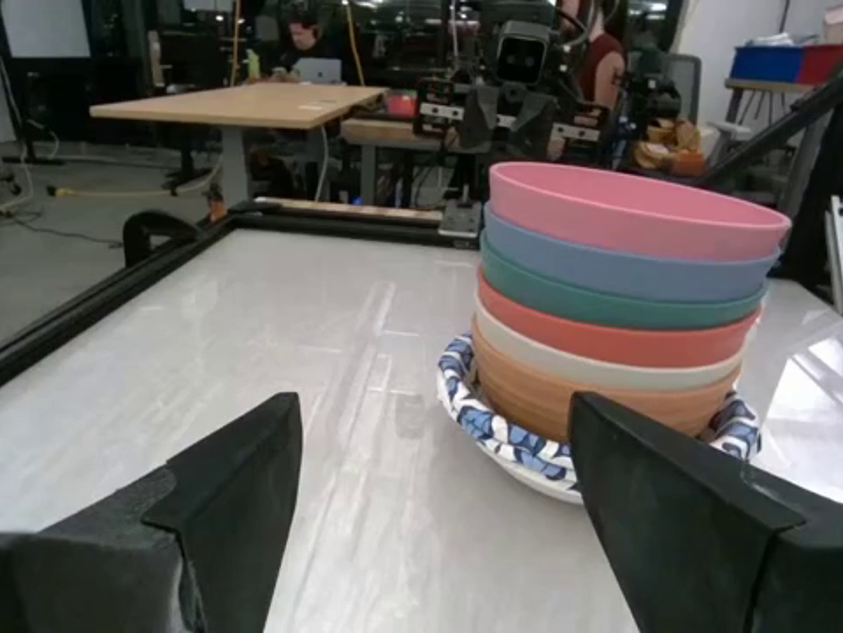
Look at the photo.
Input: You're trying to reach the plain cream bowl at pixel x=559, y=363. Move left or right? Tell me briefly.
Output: Should be right.
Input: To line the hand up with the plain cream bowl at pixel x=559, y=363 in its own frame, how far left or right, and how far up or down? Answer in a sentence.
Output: Move the gripper 7.7 centimeters right and 6.0 centimeters down.
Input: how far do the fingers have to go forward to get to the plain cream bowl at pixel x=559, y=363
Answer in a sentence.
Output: I'd say 16.2 centimeters.
